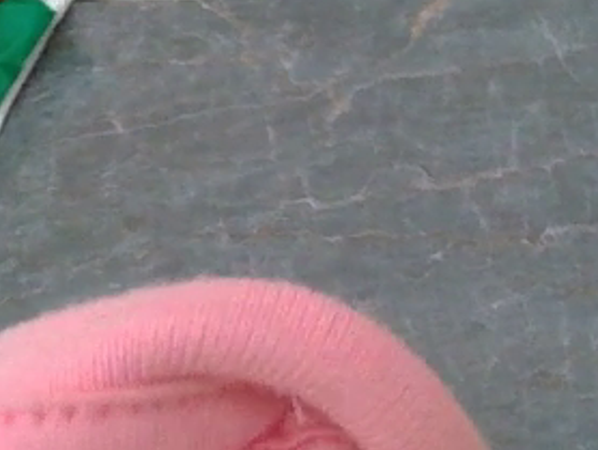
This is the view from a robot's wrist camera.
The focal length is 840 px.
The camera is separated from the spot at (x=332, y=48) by 19 inches.
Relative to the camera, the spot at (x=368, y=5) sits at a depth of 20 inches.
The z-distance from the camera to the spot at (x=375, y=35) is 19 inches.
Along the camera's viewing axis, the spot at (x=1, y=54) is 21 inches out.
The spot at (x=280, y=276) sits 17 inches from the camera.
